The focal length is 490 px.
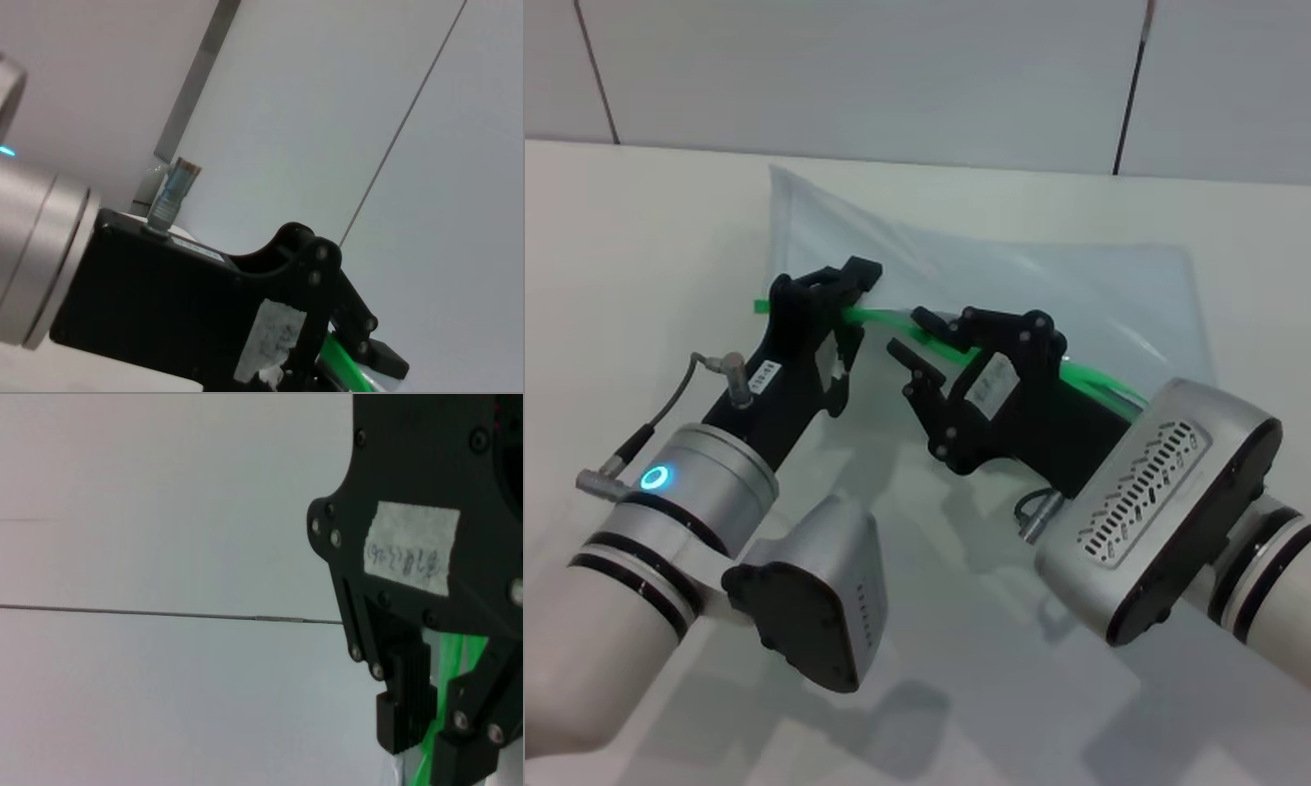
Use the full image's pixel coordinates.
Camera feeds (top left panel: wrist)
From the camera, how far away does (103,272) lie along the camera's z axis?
0.481 feet

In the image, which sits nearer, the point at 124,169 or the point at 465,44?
the point at 465,44

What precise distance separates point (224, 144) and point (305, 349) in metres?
0.653

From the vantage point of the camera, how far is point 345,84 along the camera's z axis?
63.8 centimetres

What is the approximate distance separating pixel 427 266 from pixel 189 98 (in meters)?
0.555

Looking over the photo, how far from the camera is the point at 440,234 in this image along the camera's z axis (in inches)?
19.74

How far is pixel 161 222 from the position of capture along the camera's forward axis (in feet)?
0.516

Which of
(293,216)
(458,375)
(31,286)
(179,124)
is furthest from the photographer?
(179,124)

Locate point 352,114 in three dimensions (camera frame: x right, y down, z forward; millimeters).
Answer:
(107, -104, 619)

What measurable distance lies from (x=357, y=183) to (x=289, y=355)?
43.2 centimetres

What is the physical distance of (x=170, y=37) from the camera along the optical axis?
82.0 cm

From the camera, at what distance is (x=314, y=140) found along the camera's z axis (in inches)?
25.98

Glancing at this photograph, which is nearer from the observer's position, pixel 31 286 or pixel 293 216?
pixel 31 286

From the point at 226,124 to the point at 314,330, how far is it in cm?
67.0

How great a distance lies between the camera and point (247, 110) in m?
0.785

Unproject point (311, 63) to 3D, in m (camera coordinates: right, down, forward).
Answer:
(0.062, -0.189, 0.696)

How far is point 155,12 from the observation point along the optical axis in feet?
2.582
